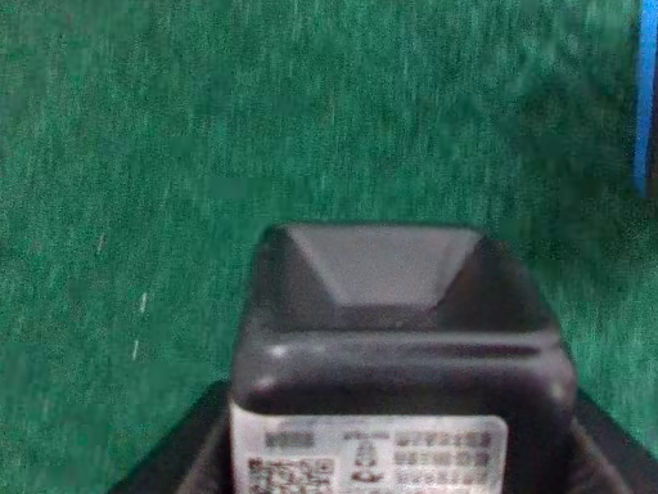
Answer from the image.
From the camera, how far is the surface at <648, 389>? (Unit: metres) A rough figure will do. 0.26 m
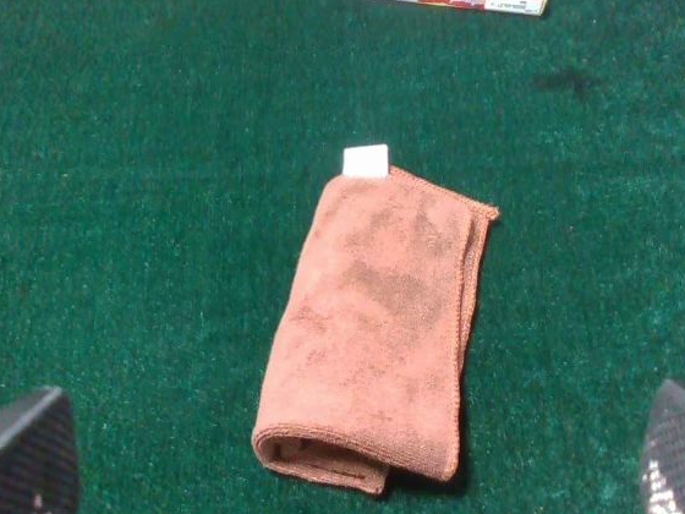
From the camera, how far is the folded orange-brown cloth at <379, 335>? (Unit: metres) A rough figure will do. 0.37 m
